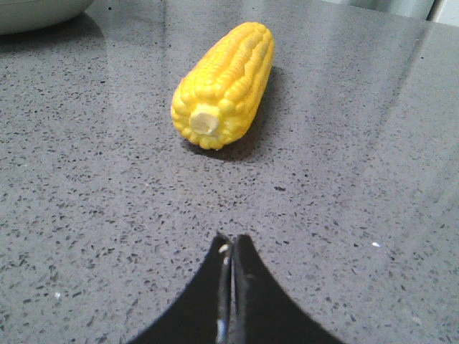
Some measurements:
> What is the current distance between the fingertips and the corn at (x=226, y=82)?
10.9 centimeters.
